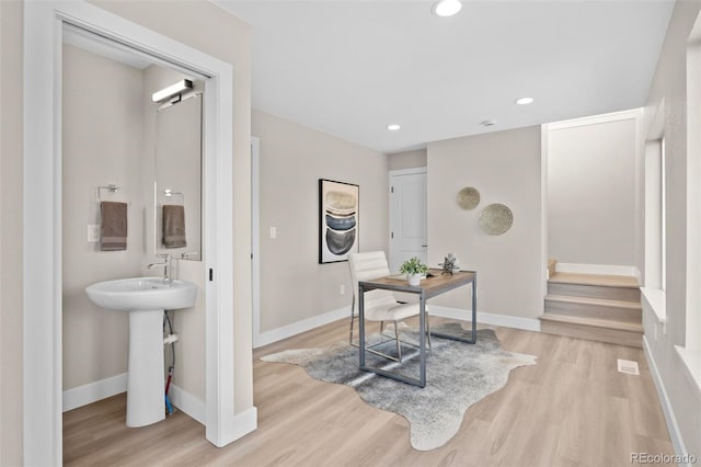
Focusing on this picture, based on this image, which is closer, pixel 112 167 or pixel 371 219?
pixel 112 167

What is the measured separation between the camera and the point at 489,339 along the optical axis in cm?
394

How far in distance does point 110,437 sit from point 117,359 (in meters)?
0.72

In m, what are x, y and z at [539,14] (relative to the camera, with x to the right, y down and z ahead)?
(1.05, -1.21, 2.04)

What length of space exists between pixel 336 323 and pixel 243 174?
2.87 m

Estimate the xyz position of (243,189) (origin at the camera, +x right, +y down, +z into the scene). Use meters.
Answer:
(-0.63, -0.26, 2.15)

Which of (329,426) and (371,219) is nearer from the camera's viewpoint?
(329,426)

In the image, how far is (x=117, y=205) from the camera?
104 inches

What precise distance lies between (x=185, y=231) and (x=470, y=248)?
11.5 ft

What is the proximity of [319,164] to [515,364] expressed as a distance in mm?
2990

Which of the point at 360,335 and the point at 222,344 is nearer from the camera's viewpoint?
the point at 222,344

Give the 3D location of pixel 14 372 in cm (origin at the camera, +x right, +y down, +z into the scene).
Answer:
(-118, 49, 129)

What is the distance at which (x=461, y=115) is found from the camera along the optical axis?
12.6 ft

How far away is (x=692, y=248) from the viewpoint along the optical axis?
5.64 ft

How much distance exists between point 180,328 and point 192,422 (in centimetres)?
59

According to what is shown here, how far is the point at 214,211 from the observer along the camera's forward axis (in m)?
2.01

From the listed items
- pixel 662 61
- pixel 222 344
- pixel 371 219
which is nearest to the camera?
pixel 222 344

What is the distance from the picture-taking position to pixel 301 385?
9.25ft

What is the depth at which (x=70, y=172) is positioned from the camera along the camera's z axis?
2.48m

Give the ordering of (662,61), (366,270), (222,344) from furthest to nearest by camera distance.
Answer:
(366,270) → (662,61) → (222,344)

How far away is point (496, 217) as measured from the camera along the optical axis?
4535 mm

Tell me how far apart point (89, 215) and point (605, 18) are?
3.49 metres

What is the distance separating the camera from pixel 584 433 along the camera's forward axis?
2148 mm
